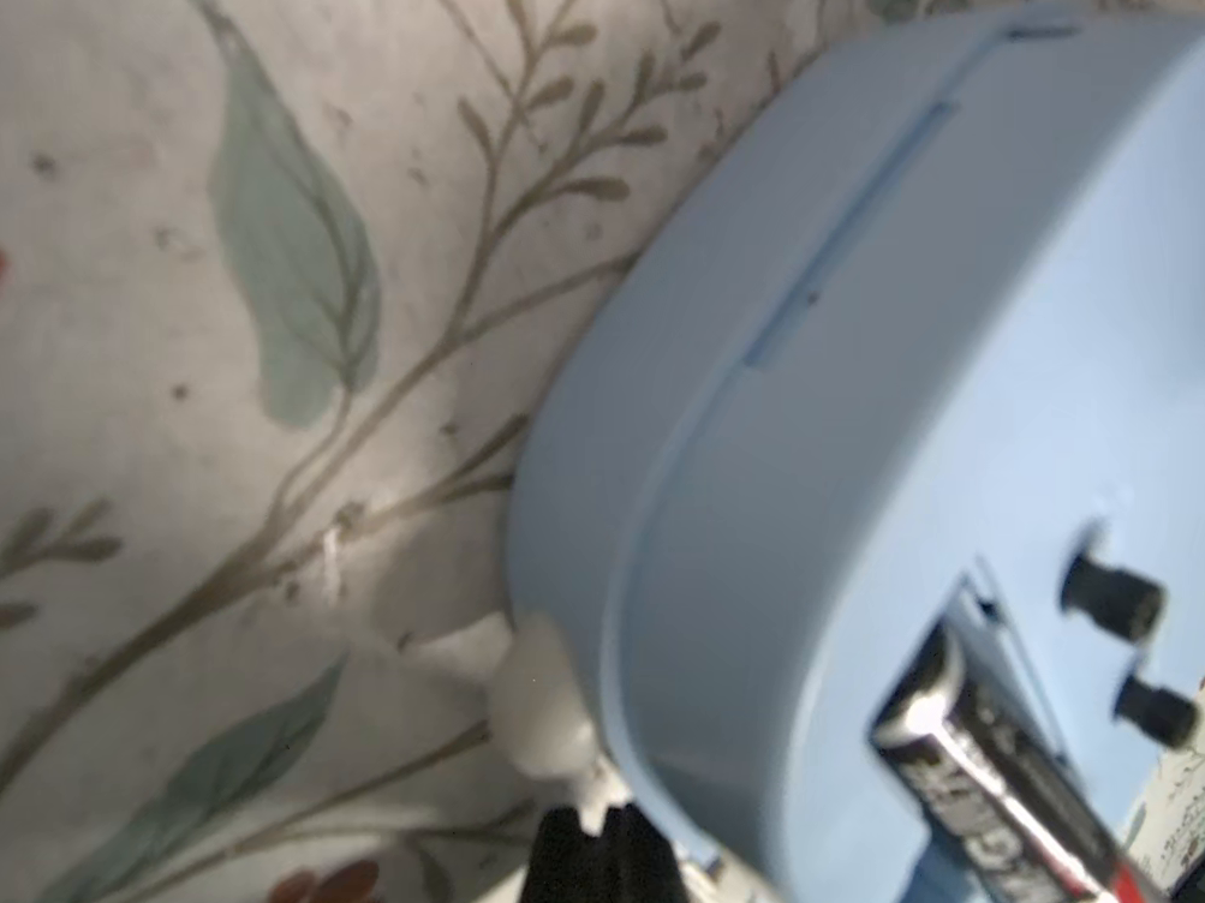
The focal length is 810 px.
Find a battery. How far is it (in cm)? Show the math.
Position in the image: (988, 782)
Opposite edges: (970, 872), (1075, 789)
Apparent span = √((1075 - 970)² + (872 - 789)²) = 134 px
Physical span ≈ 1.2 cm
Depth = focal length × physical span / apparent span = 810 × 1.2 / 134 = 7.3 cm
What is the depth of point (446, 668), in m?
0.082
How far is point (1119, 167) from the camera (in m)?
0.065
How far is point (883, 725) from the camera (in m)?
0.066
